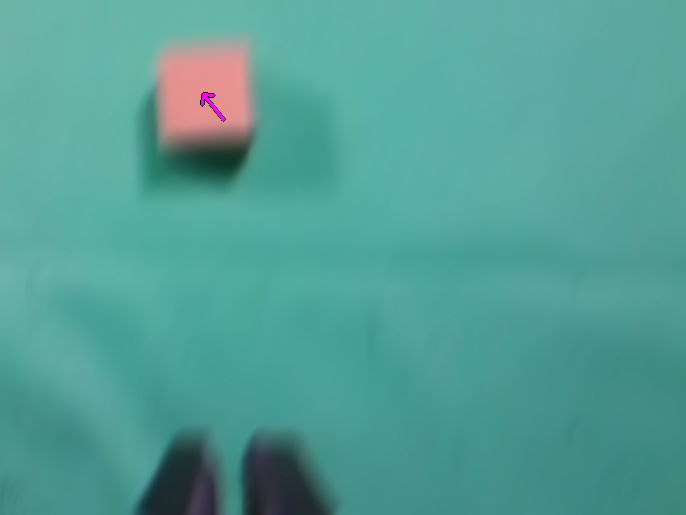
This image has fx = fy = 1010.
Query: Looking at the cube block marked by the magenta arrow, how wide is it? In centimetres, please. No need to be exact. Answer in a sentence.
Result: The real width of the cube block marked by the magenta arrow is roughly 3 cm.
